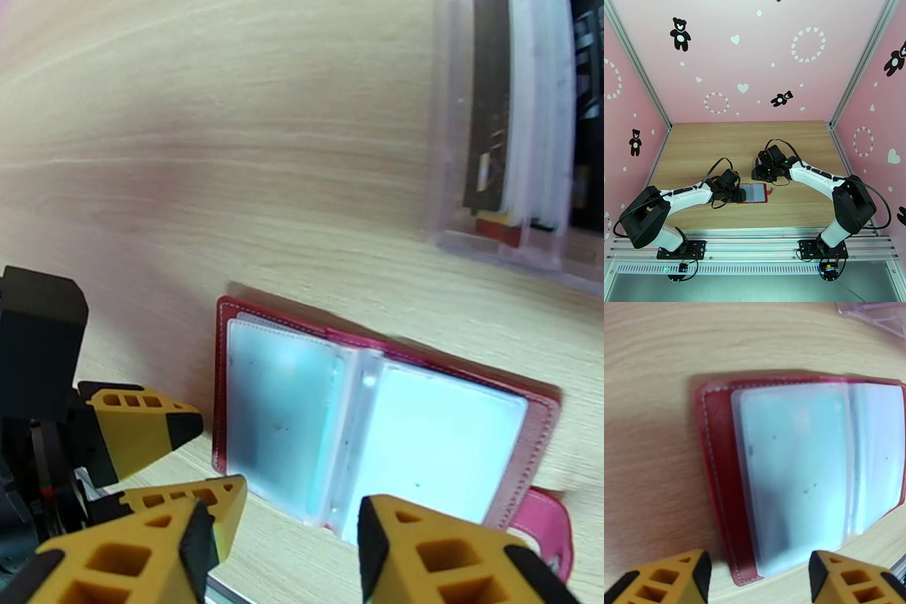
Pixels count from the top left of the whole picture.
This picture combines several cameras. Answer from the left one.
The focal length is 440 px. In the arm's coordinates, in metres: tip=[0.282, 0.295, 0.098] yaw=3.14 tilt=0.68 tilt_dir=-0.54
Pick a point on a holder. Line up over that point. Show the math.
Holder: pixel (373, 430)
Spot straight below the gripper: (409, 401)
Error right in the picture ≈ -0.014 m
Error up in the picture ≈ -0.015 m
Picture right, in the arm's axes = (cos(yaw), sin(yaw)) = (cos(3.14), sin(3.14)) = (-1.000, 0.002)
Picture up, in the arm's axes = (-sin(yaw), cos(yaw)) = (-0.002, -1.000)
Move = error right × picture right + error up × picture up = -0.014 × (-1.000, 0.002) + (-0.015) × (-0.002, -1.000) = (0.014, 0.015) m
New position = tip + move = (0.282, 0.295) + (0.014, 0.015) = (0.296, 0.310) m
Distance to move = √(0.014² + 0.015²) = 0.021 m
Lined up already (within 0.02 m)? 0.021 ≥ 0.02, so no
